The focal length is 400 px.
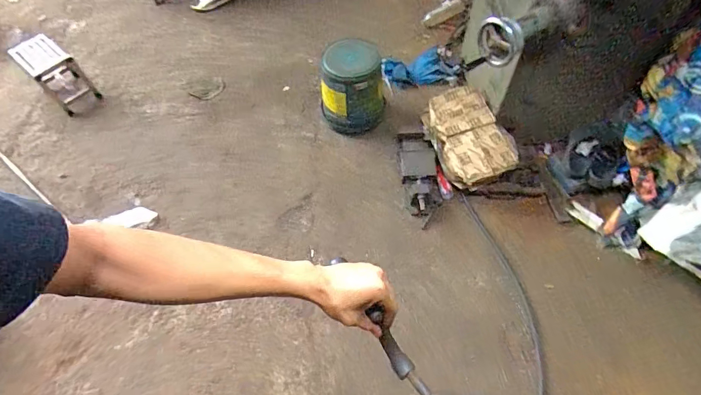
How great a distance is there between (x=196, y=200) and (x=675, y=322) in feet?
5.93

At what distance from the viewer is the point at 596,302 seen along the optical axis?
146.1cm

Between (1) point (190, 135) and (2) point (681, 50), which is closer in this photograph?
(2) point (681, 50)

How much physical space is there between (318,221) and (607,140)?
3.798ft

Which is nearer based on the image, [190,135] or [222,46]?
[190,135]

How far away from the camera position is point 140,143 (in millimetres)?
1749

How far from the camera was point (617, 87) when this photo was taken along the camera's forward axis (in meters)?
1.45

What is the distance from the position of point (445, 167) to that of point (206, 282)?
126.5 cm

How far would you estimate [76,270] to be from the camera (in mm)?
362

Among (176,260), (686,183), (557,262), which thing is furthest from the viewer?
(557,262)

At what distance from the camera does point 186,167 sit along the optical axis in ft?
5.57

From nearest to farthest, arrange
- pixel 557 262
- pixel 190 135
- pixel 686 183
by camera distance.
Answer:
pixel 686 183, pixel 557 262, pixel 190 135

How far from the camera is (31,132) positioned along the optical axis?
178.5cm

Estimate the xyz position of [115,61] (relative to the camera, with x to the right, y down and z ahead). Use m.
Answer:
(-1.250, -0.724, 2.109)

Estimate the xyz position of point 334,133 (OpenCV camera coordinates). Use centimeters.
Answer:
(-7.0, -28.5, 178.0)

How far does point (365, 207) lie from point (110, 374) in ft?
3.41

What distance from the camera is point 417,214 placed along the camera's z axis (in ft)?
5.09

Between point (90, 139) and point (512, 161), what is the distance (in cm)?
177.6

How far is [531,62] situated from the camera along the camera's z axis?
145.7cm

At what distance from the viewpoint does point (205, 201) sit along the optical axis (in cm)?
166.0

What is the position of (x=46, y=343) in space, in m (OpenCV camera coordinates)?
(-0.966, 0.465, 1.261)

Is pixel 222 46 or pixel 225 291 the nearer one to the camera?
pixel 225 291

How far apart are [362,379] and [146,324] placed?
763 millimetres
